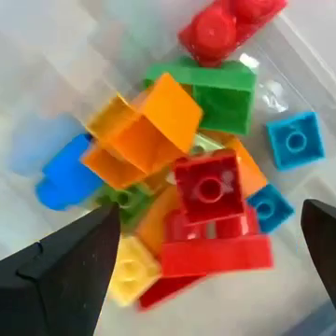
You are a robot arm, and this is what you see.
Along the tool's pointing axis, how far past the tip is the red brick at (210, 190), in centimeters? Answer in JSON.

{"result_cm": 4.1}

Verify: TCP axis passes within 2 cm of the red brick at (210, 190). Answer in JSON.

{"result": true}

